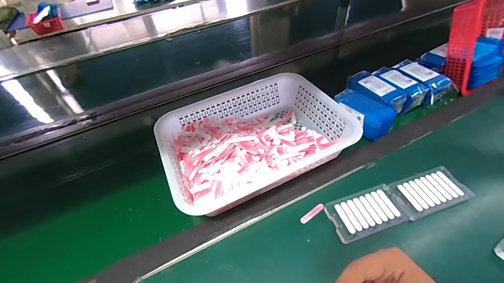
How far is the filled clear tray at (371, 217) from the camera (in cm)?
39.4
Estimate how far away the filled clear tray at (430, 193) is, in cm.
41.3
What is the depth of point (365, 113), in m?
0.506
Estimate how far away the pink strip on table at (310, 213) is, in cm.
40.6
